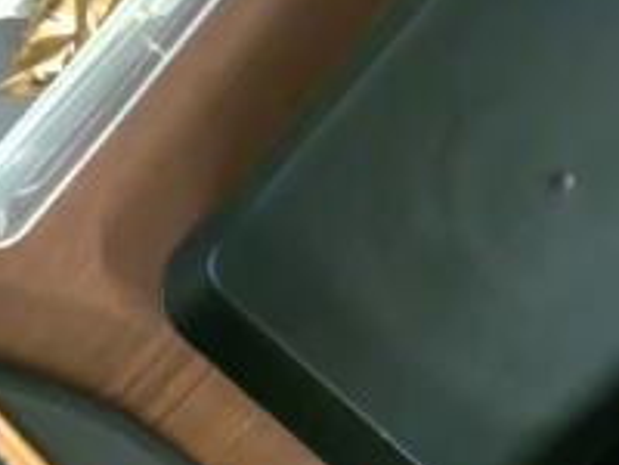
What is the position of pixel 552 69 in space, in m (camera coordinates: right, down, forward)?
(0.091, -0.062, 0.386)

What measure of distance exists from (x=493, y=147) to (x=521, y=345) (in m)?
0.08

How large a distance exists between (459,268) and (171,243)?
0.391 feet

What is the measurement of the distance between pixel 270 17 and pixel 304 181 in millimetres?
67

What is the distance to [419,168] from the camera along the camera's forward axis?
0.40 meters

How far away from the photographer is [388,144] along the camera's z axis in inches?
15.81

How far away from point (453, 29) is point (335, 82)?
0.05m

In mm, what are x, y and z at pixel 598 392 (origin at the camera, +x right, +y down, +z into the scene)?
(112, 62, 411)

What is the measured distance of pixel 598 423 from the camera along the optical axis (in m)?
0.41

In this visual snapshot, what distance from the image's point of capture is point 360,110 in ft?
1.31

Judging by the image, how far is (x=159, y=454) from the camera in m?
0.44

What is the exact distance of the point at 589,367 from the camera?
40.9 centimetres

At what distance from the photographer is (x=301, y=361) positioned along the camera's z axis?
0.43 meters

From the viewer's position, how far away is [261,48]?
0.40 meters

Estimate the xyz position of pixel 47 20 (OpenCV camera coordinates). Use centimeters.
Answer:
(-10.1, -8.2, 37.5)

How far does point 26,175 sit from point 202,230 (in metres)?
0.08

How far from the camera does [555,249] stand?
1.315ft
